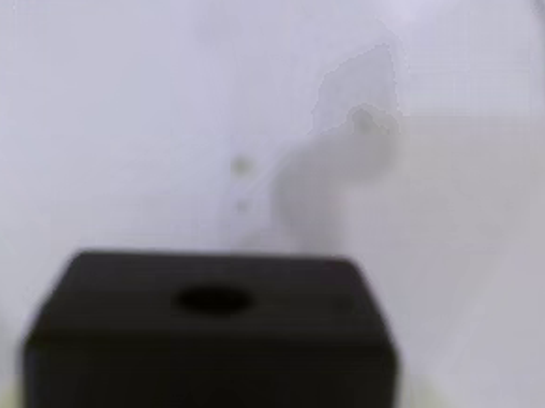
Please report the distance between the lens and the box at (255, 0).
Its depth is about 12.7 centimeters.
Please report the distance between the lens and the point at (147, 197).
Its depth is about 13.5 centimeters.
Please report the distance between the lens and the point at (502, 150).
Its depth is about 13.2 centimeters.
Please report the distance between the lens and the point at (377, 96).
Its depth is about 13.0 centimeters.
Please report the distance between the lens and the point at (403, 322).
Its depth is about 14.0 centimeters.
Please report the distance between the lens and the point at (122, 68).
Its depth is about 13.0 centimeters.
